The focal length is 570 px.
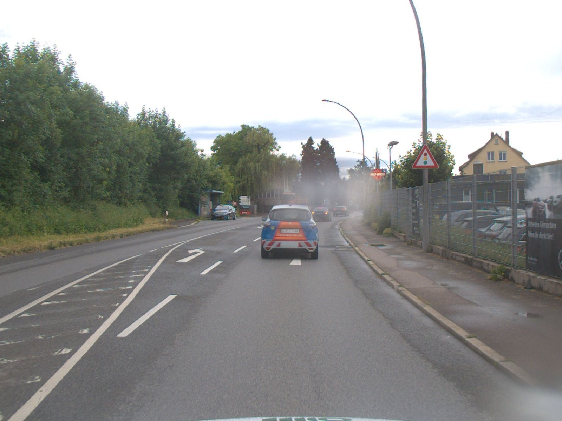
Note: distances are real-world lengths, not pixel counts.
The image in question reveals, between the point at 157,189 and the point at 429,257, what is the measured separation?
115 feet

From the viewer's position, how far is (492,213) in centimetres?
1231

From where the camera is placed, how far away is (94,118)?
1155 inches

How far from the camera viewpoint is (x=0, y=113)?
20.2 meters

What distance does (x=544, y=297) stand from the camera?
9.00 meters

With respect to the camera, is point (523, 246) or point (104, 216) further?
point (104, 216)

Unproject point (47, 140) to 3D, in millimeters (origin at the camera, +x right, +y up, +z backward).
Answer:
(-10976, 3126, -26578)

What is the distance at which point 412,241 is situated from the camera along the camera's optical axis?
21.6 metres

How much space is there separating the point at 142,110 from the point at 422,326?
148 ft

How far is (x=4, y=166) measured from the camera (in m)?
22.2

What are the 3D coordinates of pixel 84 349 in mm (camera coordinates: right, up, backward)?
(-2067, -1395, -5965)

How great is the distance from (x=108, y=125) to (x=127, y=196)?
5.79 metres

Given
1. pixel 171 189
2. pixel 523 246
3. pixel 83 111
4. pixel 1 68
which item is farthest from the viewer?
pixel 171 189

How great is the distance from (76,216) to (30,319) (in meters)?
19.8

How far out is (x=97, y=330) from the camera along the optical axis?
684cm

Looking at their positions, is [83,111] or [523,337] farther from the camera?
[83,111]

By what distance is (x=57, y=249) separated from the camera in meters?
19.8

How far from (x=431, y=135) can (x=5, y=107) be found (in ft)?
69.9

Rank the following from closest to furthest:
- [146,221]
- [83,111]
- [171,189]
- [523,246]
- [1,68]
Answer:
[523,246]
[1,68]
[83,111]
[146,221]
[171,189]

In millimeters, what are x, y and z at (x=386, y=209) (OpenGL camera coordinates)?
(5724, 46, -30738)

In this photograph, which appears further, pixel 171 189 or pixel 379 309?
pixel 171 189

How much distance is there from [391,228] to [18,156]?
16792 mm

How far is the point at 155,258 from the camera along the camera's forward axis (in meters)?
16.0
